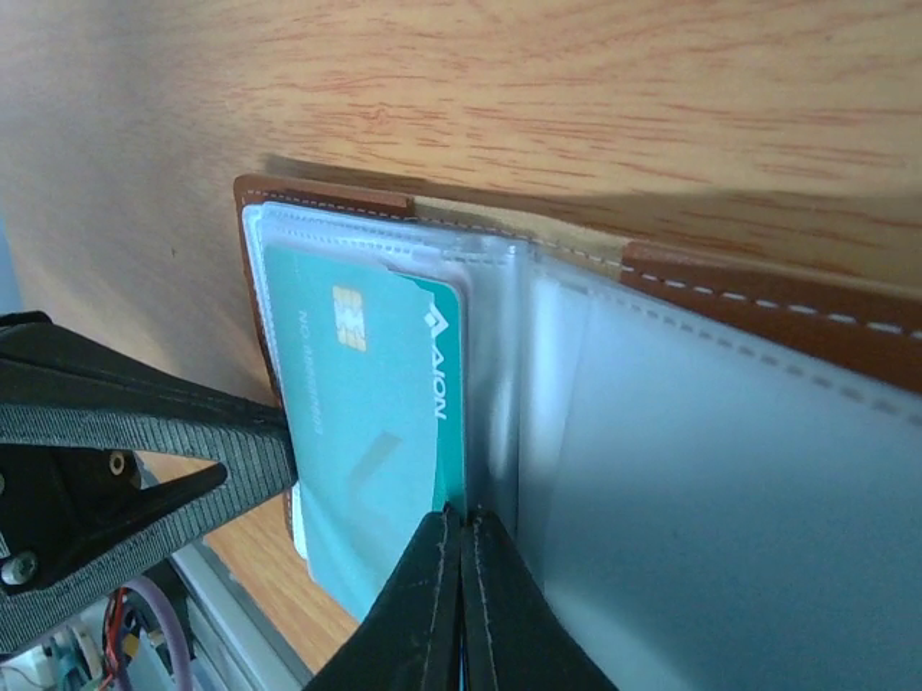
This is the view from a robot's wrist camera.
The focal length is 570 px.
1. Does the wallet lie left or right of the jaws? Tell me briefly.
Easy: right.
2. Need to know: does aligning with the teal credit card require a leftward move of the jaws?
Yes
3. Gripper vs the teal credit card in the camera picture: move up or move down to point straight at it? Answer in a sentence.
It has to go up to point at the teal credit card.
